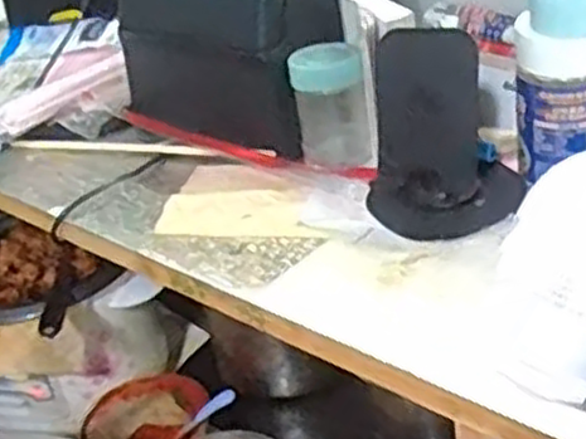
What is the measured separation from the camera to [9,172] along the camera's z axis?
66.6cm

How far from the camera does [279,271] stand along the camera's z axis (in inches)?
20.06

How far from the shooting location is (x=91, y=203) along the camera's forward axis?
596mm

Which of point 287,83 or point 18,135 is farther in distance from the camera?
point 18,135

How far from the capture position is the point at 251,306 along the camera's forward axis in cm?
49.3

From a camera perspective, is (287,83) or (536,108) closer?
(536,108)

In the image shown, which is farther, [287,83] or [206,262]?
[287,83]

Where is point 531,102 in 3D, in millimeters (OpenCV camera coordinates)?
(133, -65, 500)

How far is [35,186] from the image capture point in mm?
642

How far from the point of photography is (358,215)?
53.7 centimetres

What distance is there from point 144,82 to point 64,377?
30.4cm

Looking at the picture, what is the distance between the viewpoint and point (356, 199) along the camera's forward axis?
0.553m

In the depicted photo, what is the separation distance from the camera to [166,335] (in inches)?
39.16

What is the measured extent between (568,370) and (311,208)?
211 millimetres

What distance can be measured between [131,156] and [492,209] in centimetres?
26.8

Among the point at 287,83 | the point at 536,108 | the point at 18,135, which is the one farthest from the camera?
the point at 18,135

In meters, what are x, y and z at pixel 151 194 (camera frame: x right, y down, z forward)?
(-0.091, -0.017, 0.605)

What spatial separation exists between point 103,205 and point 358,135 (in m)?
0.173

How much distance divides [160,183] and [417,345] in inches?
9.73

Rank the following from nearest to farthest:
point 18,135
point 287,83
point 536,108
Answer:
point 536,108
point 287,83
point 18,135

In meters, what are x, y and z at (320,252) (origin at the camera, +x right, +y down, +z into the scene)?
(0.016, 0.018, 0.514)

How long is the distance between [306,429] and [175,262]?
14.95 inches

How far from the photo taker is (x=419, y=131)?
51.4 centimetres
